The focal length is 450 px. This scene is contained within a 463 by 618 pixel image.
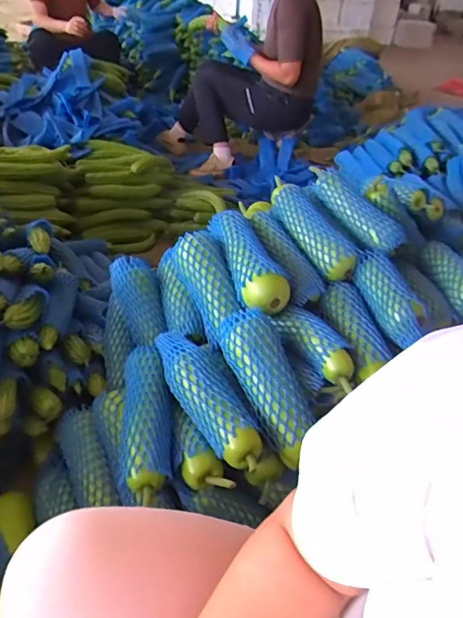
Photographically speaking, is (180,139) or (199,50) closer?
(180,139)

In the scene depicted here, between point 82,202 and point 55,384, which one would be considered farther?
point 82,202

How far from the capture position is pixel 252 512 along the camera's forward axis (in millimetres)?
674

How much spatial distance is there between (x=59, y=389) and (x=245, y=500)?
38.6cm

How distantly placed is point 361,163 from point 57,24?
166.3 cm

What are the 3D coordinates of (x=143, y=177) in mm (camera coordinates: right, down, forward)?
(-295, -440, 1515)

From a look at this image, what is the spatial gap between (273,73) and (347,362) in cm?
146.7

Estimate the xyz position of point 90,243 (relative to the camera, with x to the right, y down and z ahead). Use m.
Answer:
(-0.406, -0.188, 1.307)

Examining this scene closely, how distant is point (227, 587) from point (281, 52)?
186.0cm

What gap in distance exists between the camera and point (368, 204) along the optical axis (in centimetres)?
85.8

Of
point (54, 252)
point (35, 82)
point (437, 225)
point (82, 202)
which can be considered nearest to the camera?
point (437, 225)

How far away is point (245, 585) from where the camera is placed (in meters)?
0.332

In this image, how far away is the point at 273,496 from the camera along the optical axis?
68.8cm

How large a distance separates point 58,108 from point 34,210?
0.696 meters

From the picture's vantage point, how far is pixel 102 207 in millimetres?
1510

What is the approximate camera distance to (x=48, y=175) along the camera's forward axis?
135.7 centimetres

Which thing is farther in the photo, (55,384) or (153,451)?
(55,384)

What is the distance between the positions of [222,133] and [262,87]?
35.6 cm

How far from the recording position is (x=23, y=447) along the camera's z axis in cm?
81.0

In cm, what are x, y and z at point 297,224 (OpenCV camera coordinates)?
(12.5, -16.0, 86.1)

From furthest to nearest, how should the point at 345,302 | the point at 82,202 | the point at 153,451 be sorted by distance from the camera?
the point at 82,202 → the point at 345,302 → the point at 153,451

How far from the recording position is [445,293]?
2.592 feet

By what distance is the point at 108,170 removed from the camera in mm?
1516
